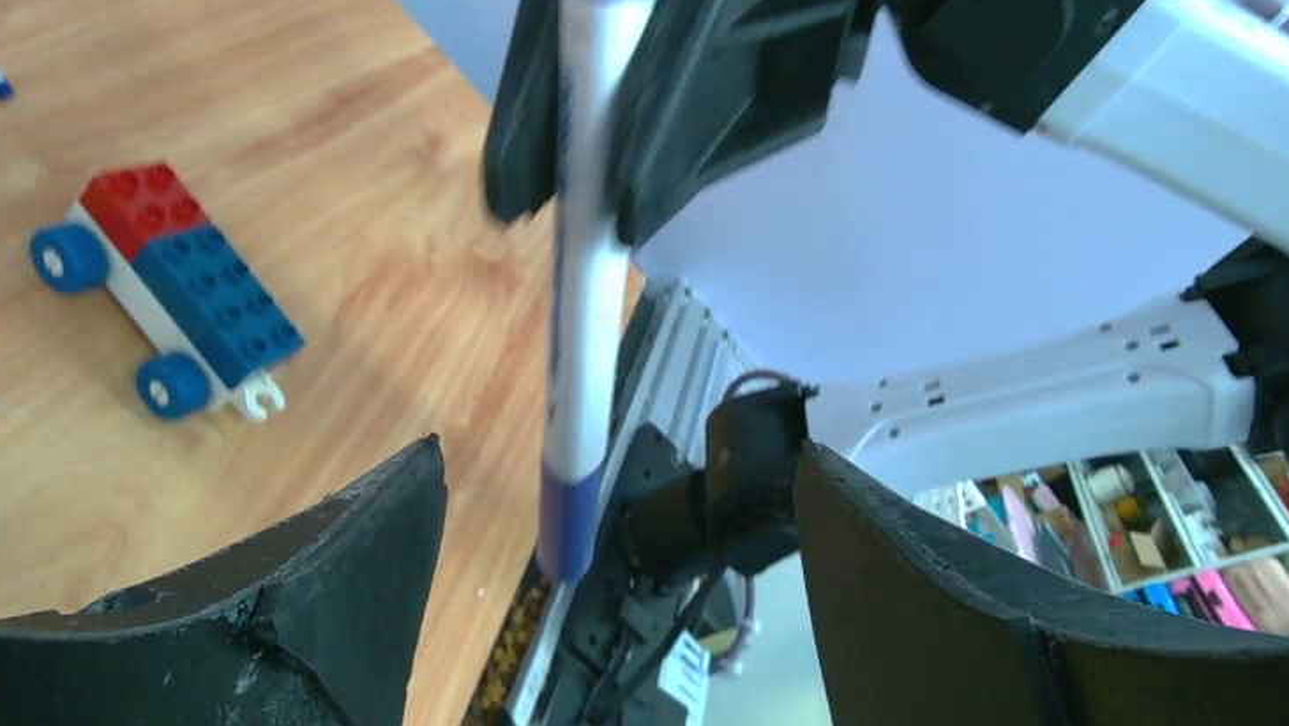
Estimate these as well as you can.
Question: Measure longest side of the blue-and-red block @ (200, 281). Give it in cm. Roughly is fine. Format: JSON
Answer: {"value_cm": 10}

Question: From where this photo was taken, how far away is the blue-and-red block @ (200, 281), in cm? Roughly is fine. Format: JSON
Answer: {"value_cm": 30}

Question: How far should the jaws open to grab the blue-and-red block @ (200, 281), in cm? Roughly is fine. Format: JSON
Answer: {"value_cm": 3}

